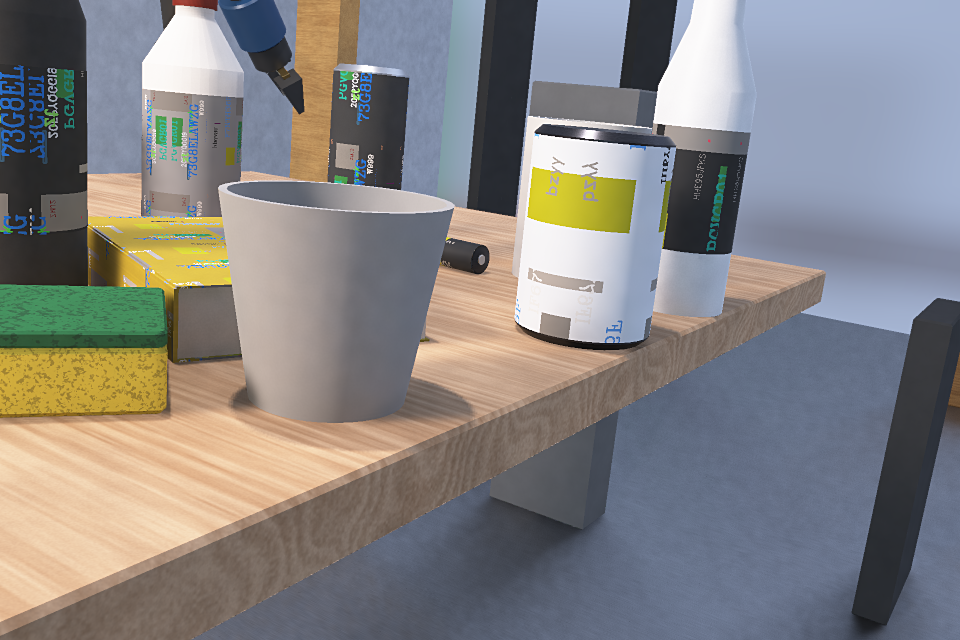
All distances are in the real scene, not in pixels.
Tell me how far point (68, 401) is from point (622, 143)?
10.72 inches

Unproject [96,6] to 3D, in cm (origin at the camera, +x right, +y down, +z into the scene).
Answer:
(-144.4, -118.1, 347.0)

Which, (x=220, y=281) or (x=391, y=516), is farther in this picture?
(x=220, y=281)

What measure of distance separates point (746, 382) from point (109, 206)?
9.748 ft

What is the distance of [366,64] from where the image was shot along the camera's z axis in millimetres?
4933

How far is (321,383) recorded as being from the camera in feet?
1.085

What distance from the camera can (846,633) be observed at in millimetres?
1781

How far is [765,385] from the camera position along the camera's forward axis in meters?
3.421

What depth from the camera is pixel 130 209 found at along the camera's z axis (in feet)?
2.576

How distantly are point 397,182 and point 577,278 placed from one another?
9.18 inches

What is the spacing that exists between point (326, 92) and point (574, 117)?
52.2 cm

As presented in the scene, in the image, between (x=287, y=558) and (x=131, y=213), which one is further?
(x=131, y=213)

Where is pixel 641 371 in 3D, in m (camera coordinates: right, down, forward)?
(0.086, 0.027, 0.489)

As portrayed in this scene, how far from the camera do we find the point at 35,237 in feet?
1.396

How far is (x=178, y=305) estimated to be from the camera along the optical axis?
1.259ft

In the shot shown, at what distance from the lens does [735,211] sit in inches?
22.57

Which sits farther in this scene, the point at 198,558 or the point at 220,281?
the point at 220,281
